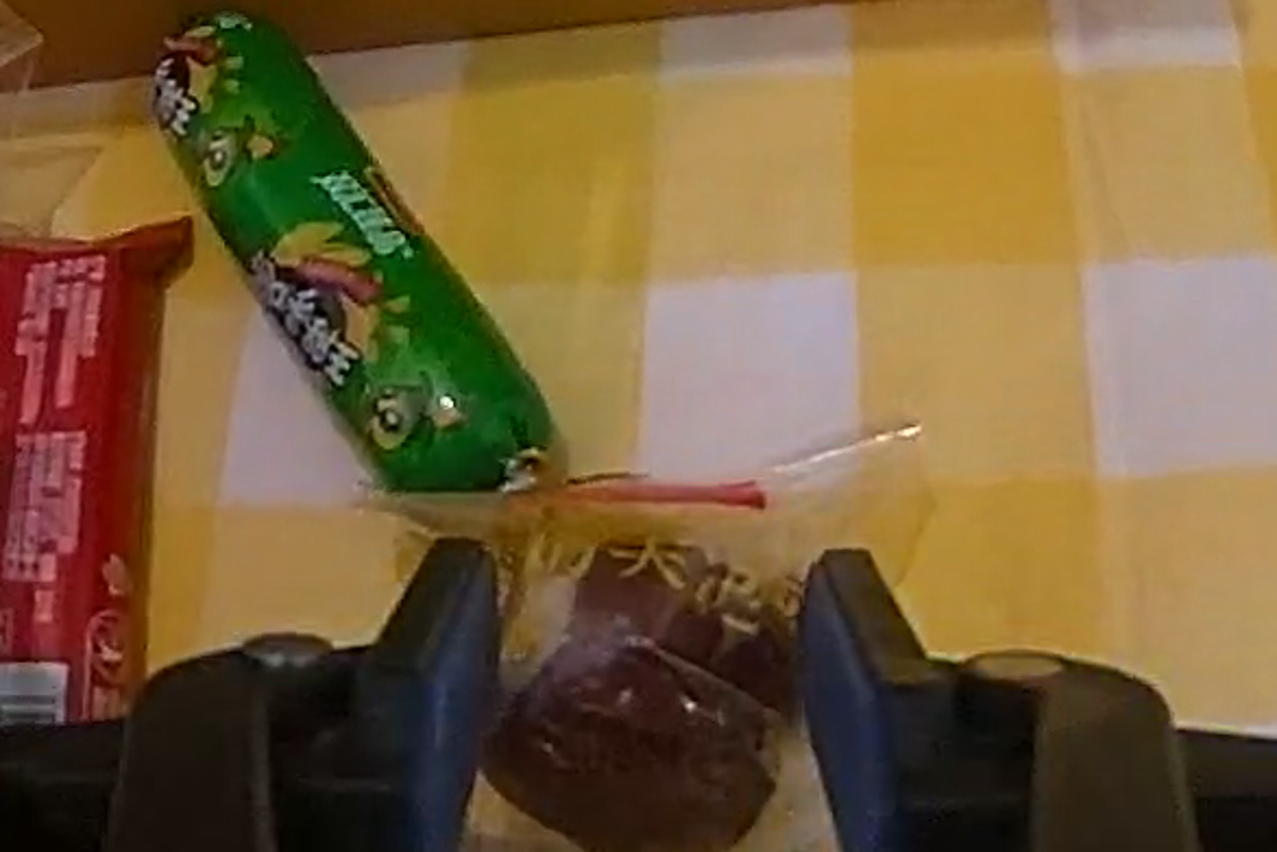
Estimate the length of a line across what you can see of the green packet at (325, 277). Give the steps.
Physical size ≈ 2.2 cm
Opposite edges: (268, 317), (414, 218)
Size in the image = √((414 − 268)² + (317 − 218)²) = 176 px
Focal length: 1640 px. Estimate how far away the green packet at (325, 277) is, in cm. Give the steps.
Distance = focal length × physical size ÷ size in the image = 1640 × 2.2 ÷ 176 = 20.5 cm
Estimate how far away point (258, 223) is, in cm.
20.7
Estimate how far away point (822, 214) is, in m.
0.217
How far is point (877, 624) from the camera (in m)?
0.117
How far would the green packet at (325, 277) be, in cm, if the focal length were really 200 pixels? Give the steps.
Distance = focal length × physical size ÷ size in the image = 200 × 2.2 ÷ 176 = 2.5 cm
